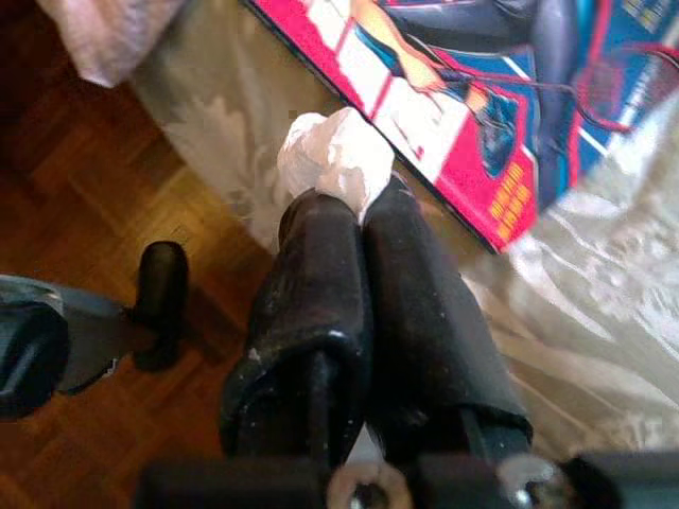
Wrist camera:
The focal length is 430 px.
**Question:** Could you figure out which of the spot at pixel 151,182 and the bright comic book seen at 509,94 is farther away? Answer in a sentence.
**Answer:** The more distant is the spot at pixel 151,182.

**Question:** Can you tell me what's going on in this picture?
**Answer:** A black gripper is holding a crumpled white piece of material over a pale patterned cloth, beside a colourful printed box or book and above a wooden parquet floor.

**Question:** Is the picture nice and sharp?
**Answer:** No, it's somewhat soft and grainy.

**Question:** What's the distance from my viewpoint to the grey flowered sheet seen at 594,319? Use inches. Answer in a sentence.
**Answer:** I'd estimate 9.1 in.

